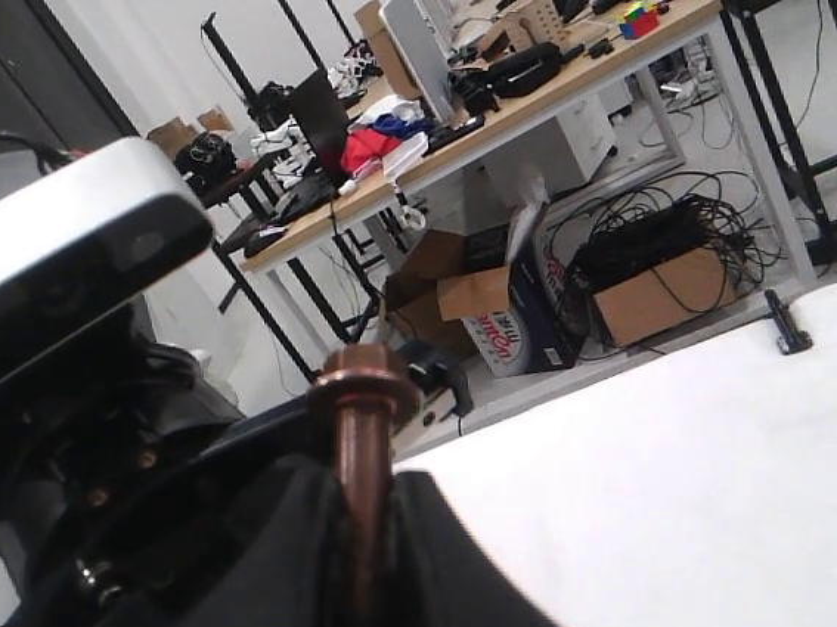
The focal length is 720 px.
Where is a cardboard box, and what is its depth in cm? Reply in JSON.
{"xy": [684, 288], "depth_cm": 182.4}
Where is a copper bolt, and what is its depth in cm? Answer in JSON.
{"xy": [366, 391], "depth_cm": 11.1}
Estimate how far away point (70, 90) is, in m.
4.048
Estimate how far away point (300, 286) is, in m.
2.946
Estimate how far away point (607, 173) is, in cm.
303.7
